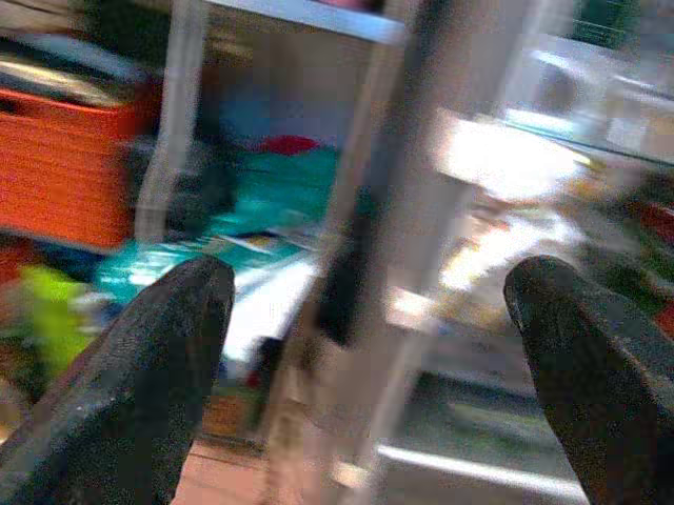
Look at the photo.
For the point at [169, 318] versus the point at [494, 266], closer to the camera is the point at [169, 318].
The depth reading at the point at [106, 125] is 0.48 m.
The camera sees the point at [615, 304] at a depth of 0.07 m.
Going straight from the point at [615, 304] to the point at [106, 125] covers 0.53 m.
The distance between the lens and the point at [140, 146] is 0.50 m.
